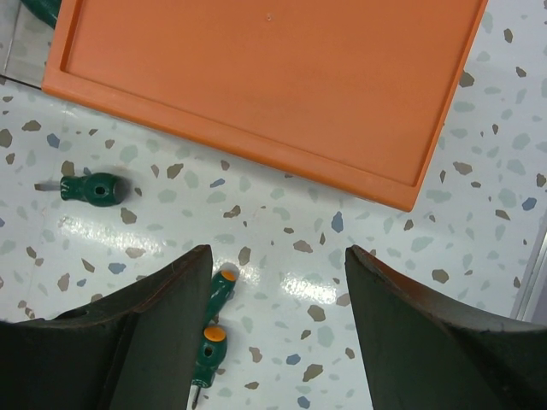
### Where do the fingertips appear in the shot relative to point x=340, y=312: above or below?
above

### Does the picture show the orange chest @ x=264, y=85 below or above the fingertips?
above

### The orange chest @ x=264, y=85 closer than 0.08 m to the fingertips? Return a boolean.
false

